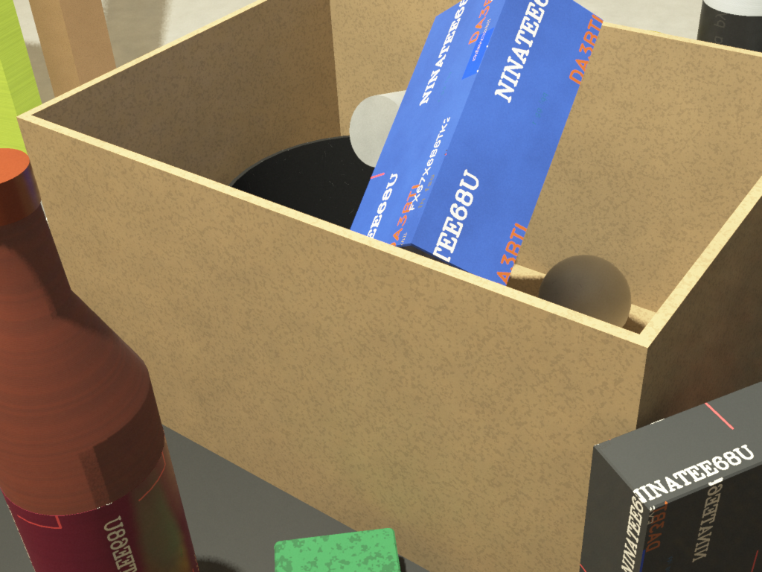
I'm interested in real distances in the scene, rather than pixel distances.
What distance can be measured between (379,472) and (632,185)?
11.71 inches

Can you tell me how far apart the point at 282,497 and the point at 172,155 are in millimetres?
253

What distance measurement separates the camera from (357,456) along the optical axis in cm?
55.3

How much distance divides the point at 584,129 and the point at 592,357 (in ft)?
1.093

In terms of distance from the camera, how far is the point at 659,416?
1.452 feet

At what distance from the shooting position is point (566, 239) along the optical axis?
0.763m

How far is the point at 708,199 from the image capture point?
0.671 m

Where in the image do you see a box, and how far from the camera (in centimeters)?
[478,132], 50.7 centimeters

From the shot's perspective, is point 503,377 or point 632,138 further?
point 632,138

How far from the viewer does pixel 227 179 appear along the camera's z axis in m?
0.749

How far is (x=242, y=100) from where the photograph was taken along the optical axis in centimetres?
73.4

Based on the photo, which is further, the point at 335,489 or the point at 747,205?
the point at 335,489

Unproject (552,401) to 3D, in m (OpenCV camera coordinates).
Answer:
(0.077, 0.052, 0.434)

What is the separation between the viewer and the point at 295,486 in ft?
2.012

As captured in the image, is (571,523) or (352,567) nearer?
(571,523)

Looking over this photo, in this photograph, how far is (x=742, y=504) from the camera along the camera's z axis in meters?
0.399

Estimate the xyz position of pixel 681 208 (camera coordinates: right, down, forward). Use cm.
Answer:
(21.2, -5.4, 68.8)

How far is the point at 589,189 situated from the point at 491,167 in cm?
23.7
